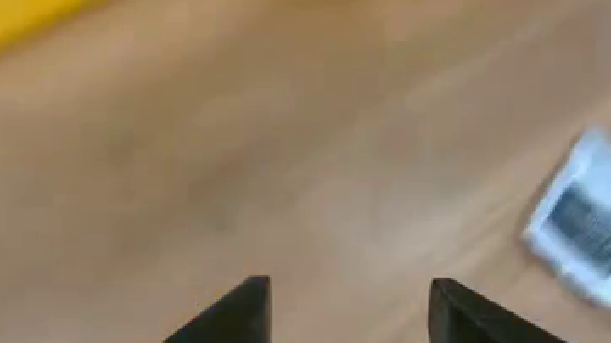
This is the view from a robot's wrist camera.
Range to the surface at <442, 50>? 21.8 cm.
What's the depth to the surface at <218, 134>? It's about 19.5 cm away.
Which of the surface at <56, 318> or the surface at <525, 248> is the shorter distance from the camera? The surface at <56, 318> is closest.
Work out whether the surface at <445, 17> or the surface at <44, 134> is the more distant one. The surface at <445, 17> is further.
